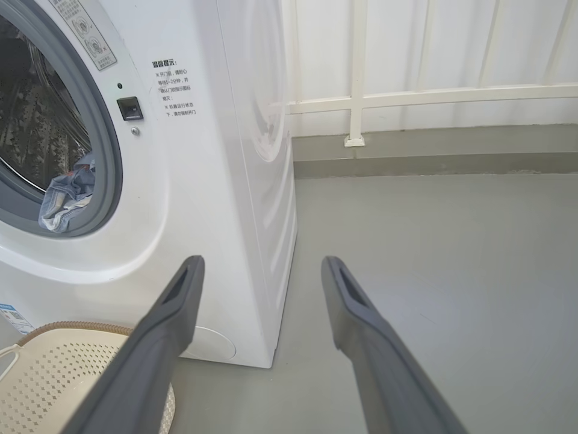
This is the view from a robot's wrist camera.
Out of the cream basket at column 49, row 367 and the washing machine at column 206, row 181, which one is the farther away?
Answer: Looks like the cream basket.
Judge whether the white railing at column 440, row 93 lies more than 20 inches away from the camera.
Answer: Yes
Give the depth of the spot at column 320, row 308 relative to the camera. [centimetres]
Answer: Maybe 59.2 centimetres.
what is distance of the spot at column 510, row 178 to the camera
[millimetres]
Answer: The camera is 892 millimetres from the spot at column 510, row 178.
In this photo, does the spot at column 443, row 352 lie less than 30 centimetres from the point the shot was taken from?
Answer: No
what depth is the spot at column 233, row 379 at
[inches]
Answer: Somewhere near 19.3 inches.
